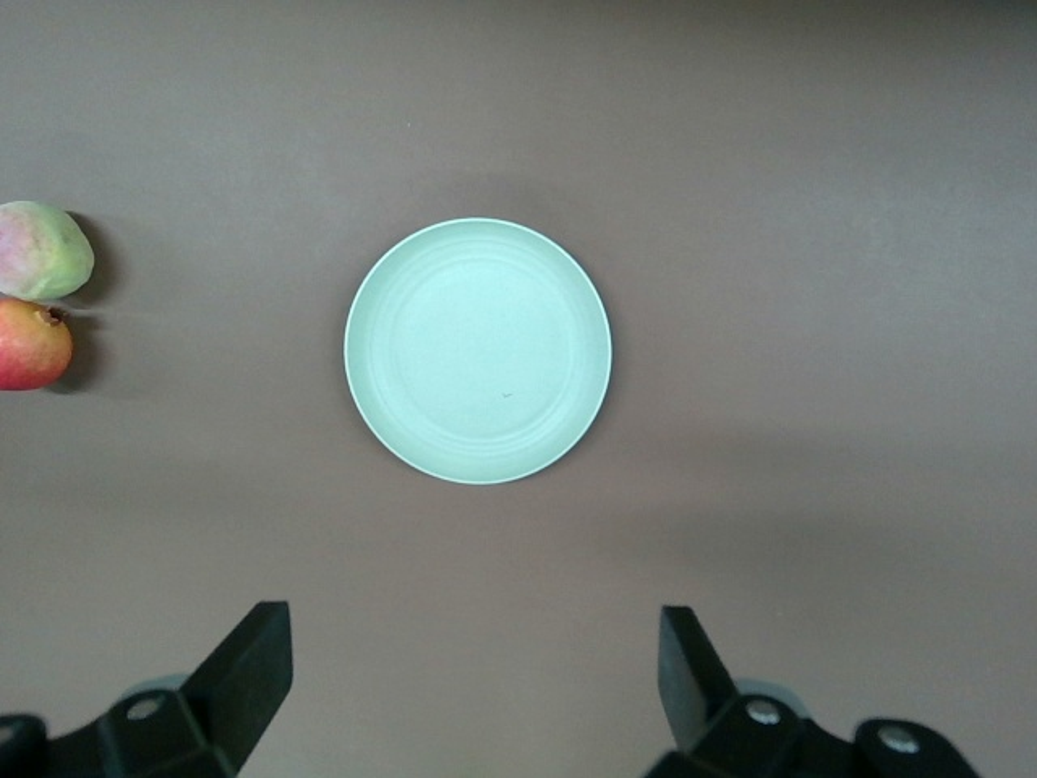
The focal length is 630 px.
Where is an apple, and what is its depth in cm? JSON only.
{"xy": [29, 344], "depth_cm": 50.7}
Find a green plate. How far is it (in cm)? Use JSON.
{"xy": [478, 350], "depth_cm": 54.8}
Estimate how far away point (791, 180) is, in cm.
52.6
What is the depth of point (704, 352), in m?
0.550
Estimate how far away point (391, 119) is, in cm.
52.4
